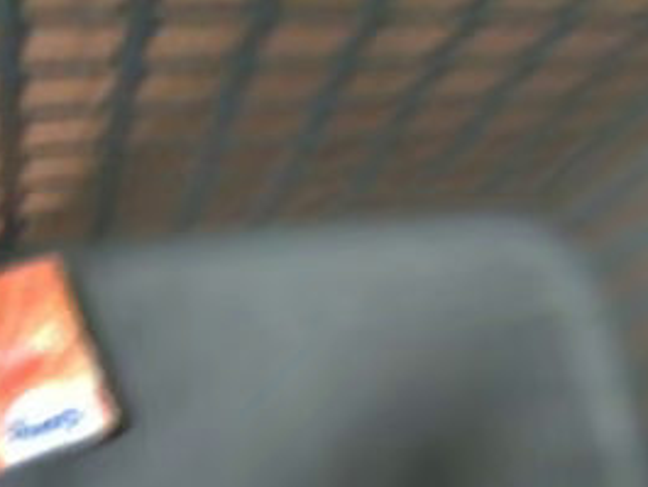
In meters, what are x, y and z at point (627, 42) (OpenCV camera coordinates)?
(0.104, -0.069, 0.299)

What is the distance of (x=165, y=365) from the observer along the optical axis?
1.094 ft

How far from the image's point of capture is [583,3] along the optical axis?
0.271 meters

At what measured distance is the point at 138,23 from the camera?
8.36 inches

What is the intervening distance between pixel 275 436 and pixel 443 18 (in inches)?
7.20

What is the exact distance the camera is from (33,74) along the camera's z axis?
21.7 centimetres

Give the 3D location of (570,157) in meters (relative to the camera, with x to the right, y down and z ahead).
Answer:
(0.109, -0.037, 0.378)

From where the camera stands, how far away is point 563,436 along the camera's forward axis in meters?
0.392

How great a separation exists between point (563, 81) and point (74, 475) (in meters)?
0.241

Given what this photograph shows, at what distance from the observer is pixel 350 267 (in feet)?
1.260

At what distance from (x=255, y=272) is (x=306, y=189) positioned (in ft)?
0.174

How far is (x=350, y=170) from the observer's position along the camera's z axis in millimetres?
330

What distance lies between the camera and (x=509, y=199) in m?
0.403

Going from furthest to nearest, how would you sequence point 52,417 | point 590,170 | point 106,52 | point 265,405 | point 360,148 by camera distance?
point 590,170
point 265,405
point 360,148
point 52,417
point 106,52

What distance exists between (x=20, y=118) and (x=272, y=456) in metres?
0.179

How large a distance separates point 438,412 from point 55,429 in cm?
17.8

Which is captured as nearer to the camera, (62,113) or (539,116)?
(62,113)

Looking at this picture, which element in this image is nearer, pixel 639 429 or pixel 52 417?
pixel 52 417

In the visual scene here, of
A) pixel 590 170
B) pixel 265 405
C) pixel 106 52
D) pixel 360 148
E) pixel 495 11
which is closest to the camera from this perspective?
pixel 106 52

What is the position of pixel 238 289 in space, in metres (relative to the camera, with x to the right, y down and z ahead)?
(-0.040, 0.021, 0.360)

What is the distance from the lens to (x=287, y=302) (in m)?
0.366

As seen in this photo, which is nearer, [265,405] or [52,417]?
[52,417]

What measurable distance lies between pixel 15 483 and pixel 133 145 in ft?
0.461
